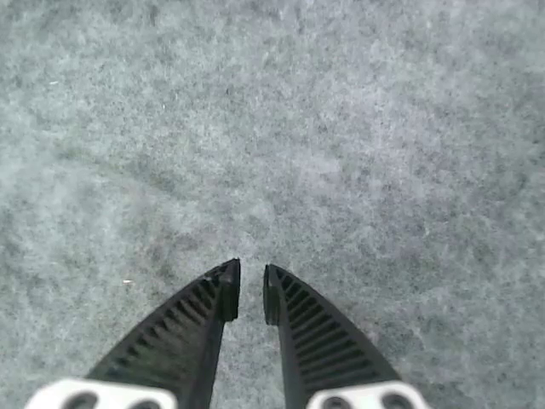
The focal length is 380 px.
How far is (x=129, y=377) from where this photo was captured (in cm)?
8.3

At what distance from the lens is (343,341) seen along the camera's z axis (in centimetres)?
9.7

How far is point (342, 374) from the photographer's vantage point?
8.7 cm

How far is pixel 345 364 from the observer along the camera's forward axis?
9.0cm

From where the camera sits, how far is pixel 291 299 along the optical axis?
11.4cm

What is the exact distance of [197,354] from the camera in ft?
0.297

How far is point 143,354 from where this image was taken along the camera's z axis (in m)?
0.089

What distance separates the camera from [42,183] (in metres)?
0.181

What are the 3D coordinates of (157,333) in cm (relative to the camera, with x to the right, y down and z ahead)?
(-3.1, 3.2, 9.7)

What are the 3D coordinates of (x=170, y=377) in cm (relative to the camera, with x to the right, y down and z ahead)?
(-2.4, 3.7, 8.4)

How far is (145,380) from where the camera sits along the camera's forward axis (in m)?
0.082

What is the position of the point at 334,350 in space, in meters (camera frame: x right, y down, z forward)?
(0.013, 0.036, 0.094)
